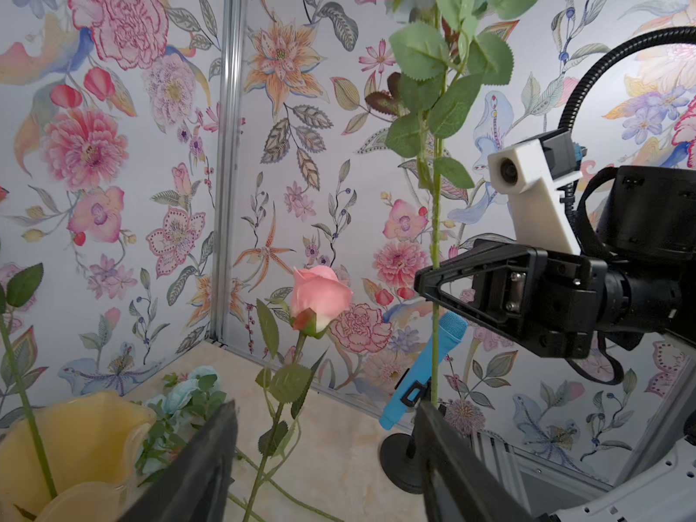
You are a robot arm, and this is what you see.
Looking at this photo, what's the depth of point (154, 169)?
The camera is 56.0cm from point (154, 169).
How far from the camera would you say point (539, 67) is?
It's 53.9cm away.
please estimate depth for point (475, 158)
The camera is 60.1cm from point (475, 158).
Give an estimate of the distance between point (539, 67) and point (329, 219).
My estimate is 48.0cm.
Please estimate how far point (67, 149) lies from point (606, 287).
~65.9cm
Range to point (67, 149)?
Maybe 41.3cm.
